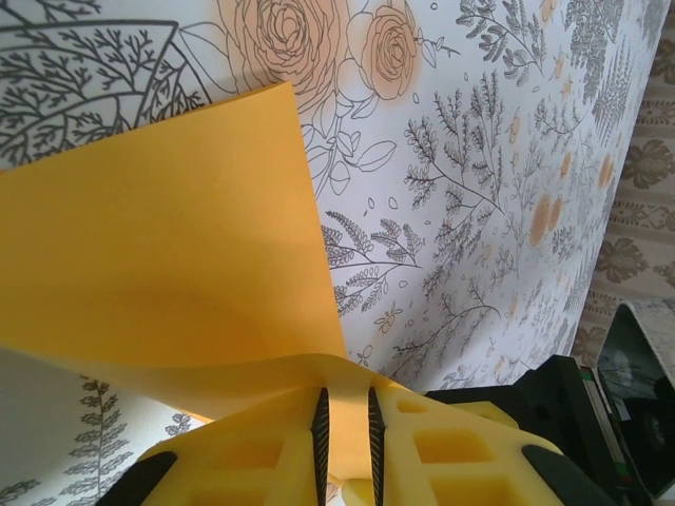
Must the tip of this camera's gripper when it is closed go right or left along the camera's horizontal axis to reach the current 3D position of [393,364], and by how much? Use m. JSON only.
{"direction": "right", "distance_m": 0.021}

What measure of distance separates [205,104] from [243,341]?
0.192 ft

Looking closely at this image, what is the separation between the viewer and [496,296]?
26.7 cm

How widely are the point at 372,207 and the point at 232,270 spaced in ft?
0.188

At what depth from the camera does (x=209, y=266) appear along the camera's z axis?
3.69 inches

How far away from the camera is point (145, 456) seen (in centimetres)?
6.3

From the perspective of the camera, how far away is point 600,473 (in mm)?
133

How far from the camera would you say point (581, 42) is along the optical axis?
271 millimetres

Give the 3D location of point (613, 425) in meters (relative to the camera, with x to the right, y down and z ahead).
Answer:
(0.098, 0.062, 0.147)

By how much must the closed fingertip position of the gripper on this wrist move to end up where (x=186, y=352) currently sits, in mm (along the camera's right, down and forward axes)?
(-38, -11, 1)

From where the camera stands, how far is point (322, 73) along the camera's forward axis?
107 mm

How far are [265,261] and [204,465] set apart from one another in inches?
2.16

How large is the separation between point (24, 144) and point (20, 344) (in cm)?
3.3

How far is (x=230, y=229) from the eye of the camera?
96mm

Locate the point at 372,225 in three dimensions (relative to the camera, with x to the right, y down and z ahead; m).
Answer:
(0.011, -0.010, 0.141)

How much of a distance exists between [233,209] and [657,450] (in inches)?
5.19

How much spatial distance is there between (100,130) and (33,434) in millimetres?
57

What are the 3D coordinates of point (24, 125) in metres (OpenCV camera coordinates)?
(-0.049, -0.020, 0.063)

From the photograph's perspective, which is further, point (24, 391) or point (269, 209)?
point (269, 209)

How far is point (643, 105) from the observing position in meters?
0.563

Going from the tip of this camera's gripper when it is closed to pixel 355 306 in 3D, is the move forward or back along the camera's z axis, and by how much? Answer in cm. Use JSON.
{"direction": "forward", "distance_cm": 5.2}

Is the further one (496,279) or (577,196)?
(577,196)

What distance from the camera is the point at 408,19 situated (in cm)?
12.8

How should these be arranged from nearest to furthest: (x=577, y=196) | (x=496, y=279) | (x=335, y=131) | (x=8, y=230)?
(x=8, y=230), (x=335, y=131), (x=496, y=279), (x=577, y=196)

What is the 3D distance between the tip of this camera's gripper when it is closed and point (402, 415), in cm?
2.3

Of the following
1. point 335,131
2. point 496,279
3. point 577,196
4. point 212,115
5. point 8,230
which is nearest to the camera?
point 8,230

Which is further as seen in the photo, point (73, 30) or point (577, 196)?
point (577, 196)
